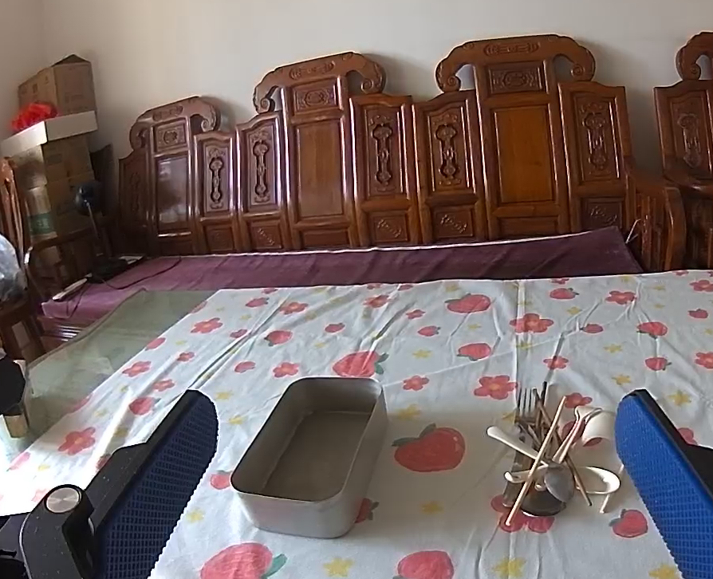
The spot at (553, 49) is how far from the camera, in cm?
133
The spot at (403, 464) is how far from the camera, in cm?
51
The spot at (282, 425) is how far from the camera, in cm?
57
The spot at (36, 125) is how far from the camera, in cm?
175
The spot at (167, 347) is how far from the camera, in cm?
90
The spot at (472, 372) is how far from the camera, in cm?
66
